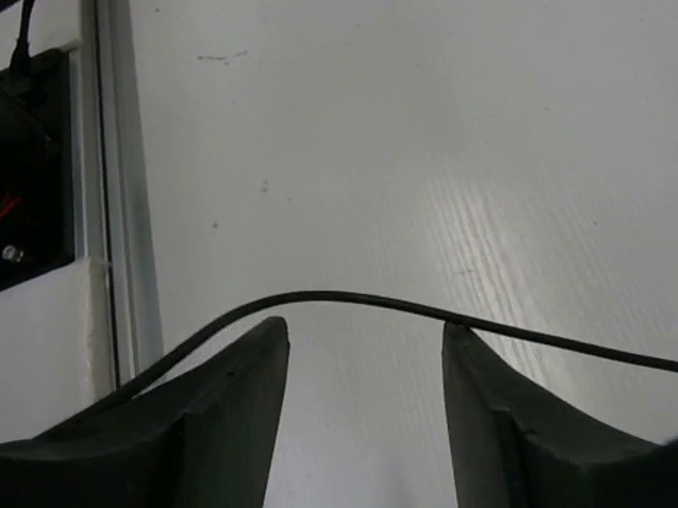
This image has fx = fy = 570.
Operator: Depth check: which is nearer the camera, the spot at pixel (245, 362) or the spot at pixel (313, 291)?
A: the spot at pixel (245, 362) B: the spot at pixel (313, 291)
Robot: A
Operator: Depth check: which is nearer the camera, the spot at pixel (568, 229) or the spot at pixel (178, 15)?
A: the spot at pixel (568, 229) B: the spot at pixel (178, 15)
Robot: A
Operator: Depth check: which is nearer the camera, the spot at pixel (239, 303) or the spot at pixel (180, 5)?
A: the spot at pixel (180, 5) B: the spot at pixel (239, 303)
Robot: B
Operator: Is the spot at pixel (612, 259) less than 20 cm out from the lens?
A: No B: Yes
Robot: A
